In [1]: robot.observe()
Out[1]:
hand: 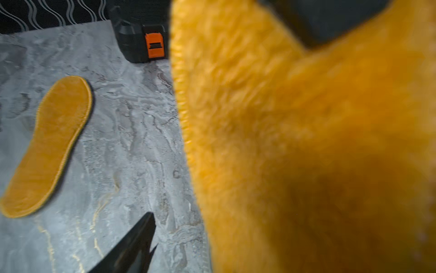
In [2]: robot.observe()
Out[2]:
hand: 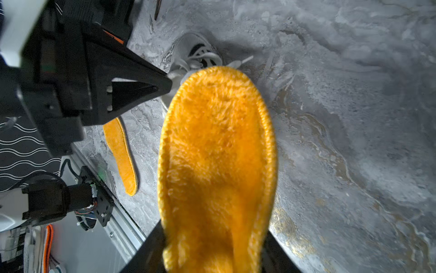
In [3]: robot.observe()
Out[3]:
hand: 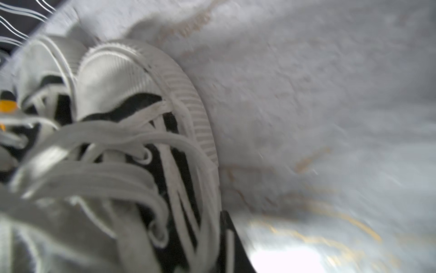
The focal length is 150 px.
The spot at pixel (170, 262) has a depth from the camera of 0.062 metres.
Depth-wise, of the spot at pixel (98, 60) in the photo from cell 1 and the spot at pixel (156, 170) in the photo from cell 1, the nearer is the spot at pixel (156, 170) in the photo from cell 1.
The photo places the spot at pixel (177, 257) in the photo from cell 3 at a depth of 0.065 metres.
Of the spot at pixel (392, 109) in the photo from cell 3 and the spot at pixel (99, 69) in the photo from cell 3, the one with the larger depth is the spot at pixel (99, 69) in the photo from cell 3.
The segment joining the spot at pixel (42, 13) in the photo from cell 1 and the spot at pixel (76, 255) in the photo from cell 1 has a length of 0.561 metres.
